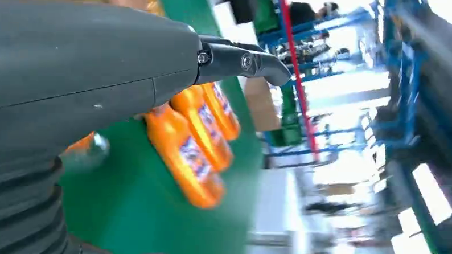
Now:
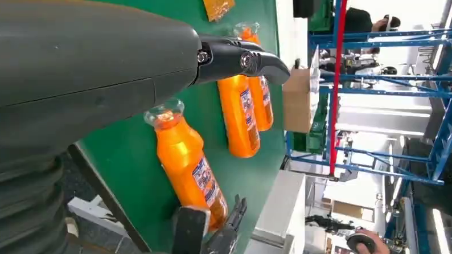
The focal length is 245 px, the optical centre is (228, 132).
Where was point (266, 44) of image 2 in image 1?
hidden
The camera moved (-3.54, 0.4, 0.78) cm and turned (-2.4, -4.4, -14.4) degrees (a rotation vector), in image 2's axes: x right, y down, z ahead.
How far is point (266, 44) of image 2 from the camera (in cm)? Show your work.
Match in image 1: hidden, so can't triangulate
Estimated depth ≈ 77.2 cm
